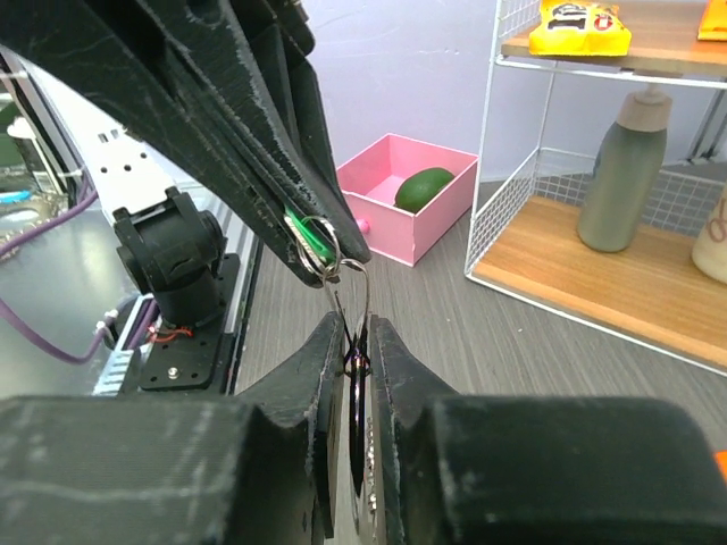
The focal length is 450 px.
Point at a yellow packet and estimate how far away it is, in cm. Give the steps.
Position in the image: (576, 28)
Edges: (538, 27), (627, 29)
Span in the image = sqrt((627 - 538)^2 + (29 - 27)^2) = 89 px
Physical span ≈ 5.8 cm
Depth = focal length * physical span / span in the image = 450 * 5.8 / 89 = 29.3 cm
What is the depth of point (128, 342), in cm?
47.7
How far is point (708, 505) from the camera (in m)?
0.029
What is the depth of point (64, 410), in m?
0.033
